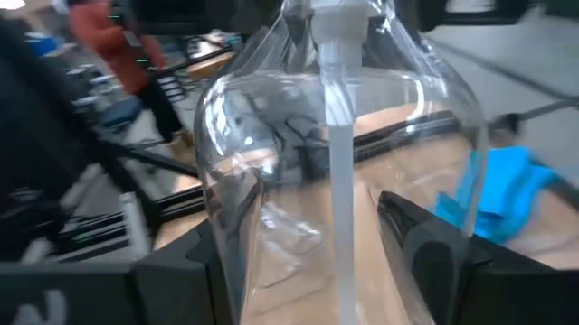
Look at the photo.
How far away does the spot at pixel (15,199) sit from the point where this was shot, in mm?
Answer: Approximately 667 millimeters.
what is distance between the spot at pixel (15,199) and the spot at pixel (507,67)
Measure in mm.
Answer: Estimated: 3230 millimeters.
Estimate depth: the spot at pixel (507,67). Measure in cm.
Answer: The spot at pixel (507,67) sits about 248.1 centimeters away.
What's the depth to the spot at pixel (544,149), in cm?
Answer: I'd estimate 168.1 centimeters.
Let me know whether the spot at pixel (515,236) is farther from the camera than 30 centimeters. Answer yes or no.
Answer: Yes
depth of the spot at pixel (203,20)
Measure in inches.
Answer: It's about 6.0 inches away.
